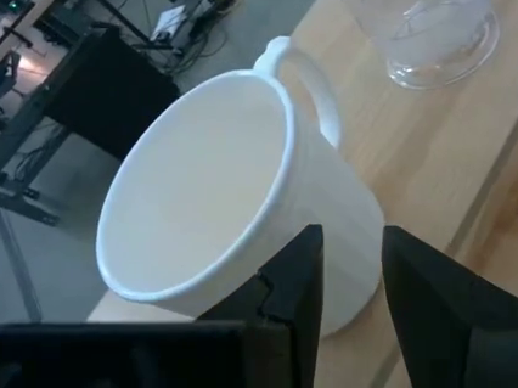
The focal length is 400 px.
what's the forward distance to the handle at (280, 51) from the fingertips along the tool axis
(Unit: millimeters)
70
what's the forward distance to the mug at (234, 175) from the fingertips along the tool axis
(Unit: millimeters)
62
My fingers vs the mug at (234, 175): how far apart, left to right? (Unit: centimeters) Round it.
5 left
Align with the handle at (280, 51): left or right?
left
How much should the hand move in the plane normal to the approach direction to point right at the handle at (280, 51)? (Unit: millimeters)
25 left; 47 up
